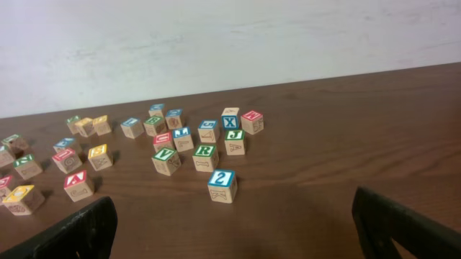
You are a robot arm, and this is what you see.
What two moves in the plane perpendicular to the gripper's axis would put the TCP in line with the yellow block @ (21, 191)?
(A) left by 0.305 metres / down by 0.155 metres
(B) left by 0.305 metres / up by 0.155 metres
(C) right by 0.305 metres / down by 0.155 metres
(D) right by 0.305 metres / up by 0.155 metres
(A)
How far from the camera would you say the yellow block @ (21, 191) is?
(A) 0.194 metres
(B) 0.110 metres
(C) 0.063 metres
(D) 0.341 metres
(D)
